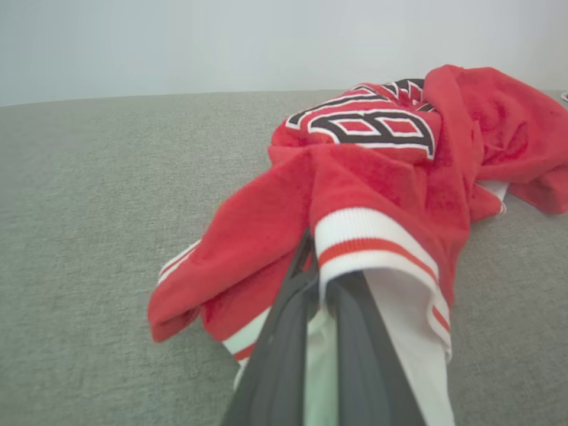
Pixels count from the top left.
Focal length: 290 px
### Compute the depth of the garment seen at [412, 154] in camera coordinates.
Roughly 0.132 m.

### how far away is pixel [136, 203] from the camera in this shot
I'd say 0.195 m.

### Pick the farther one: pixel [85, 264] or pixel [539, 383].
Pixel [85, 264] sits farther back.

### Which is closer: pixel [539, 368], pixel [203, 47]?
Closer: pixel [539, 368]

